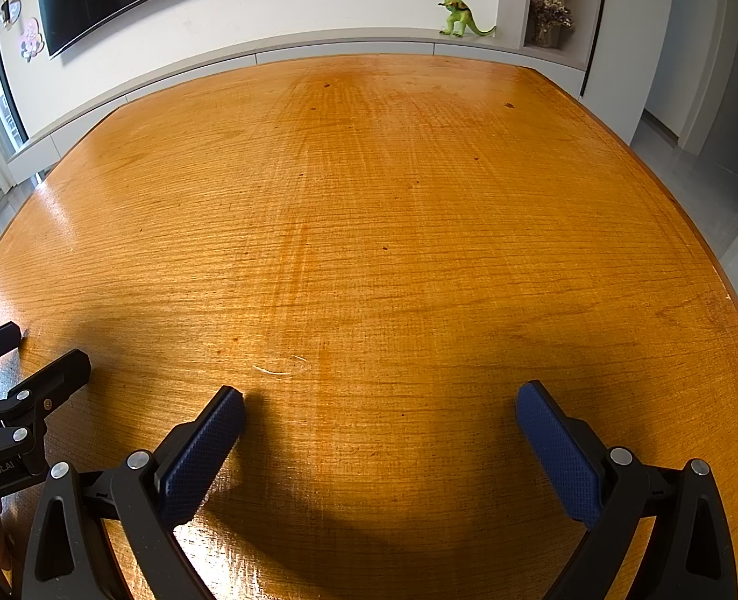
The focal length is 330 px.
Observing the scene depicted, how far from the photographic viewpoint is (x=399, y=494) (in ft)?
0.296

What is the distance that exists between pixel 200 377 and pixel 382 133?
0.198 meters

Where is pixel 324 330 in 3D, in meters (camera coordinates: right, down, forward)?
(-0.017, 0.012, 0.126)

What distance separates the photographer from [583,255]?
0.478ft

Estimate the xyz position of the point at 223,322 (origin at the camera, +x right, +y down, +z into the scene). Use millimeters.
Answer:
(-61, 10, 129)

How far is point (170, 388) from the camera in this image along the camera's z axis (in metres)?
0.111

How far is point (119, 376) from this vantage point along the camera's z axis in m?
0.113

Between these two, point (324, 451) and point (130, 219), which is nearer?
point (324, 451)

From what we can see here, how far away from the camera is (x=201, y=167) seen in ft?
0.674

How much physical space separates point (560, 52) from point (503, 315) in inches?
56.19

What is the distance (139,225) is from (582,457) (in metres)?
0.246

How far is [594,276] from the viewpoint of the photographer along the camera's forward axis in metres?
0.137

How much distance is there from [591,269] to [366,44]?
1.096 m

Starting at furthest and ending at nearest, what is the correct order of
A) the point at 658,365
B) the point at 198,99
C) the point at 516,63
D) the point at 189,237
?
the point at 516,63, the point at 198,99, the point at 189,237, the point at 658,365

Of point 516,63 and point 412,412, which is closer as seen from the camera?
point 412,412

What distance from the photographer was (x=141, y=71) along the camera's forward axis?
972mm

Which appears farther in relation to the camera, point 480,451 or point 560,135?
point 560,135

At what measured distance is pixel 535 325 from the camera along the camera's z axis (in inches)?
4.87

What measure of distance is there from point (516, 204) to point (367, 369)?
0.415 feet

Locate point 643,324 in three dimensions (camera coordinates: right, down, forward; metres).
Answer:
(0.133, 0.013, 0.119)

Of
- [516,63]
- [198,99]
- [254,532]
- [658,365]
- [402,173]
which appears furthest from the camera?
[516,63]

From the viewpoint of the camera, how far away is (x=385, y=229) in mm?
157
